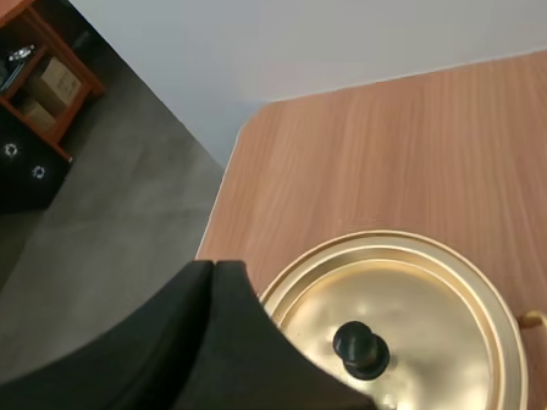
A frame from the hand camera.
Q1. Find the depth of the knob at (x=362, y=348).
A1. 254 mm

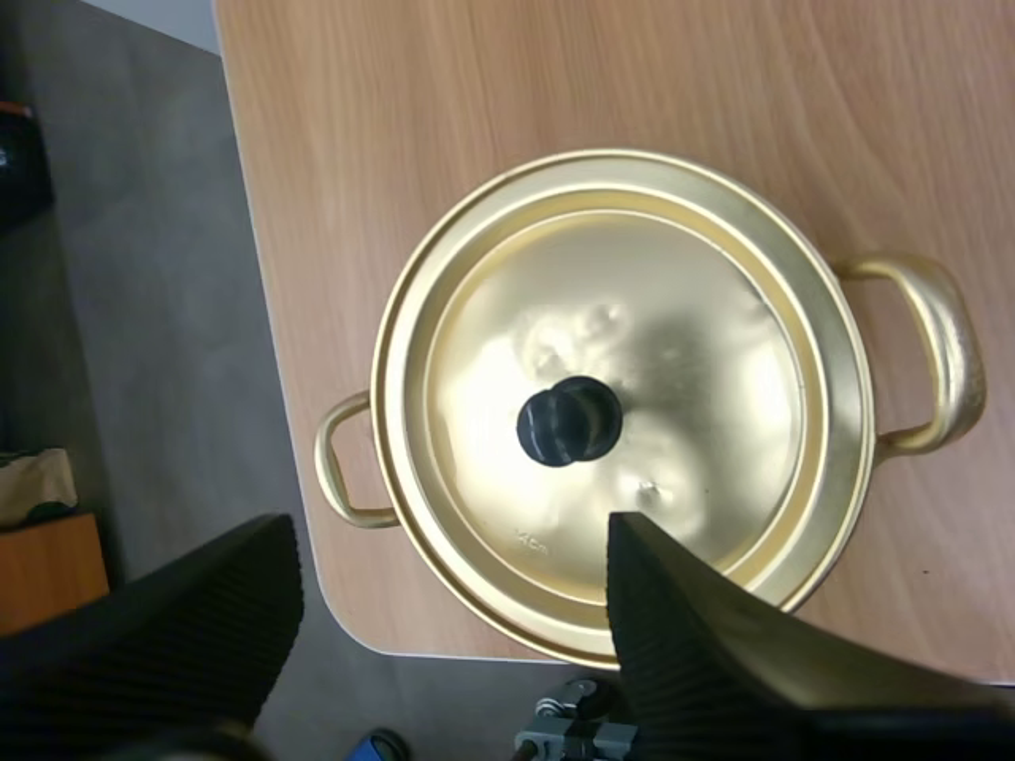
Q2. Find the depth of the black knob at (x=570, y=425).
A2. 178 mm

